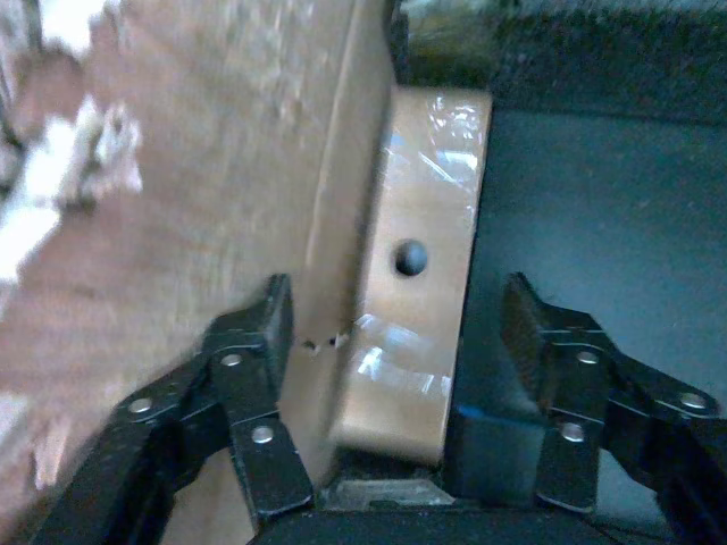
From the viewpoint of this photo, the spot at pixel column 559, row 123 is 28 cm away.
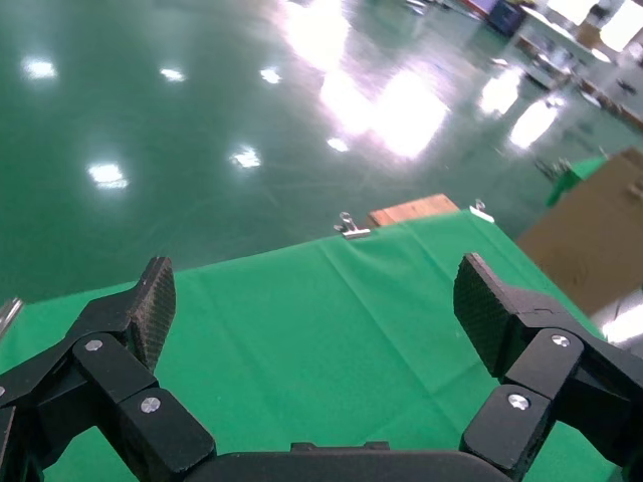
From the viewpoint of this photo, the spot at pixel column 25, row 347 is 49 cm away.
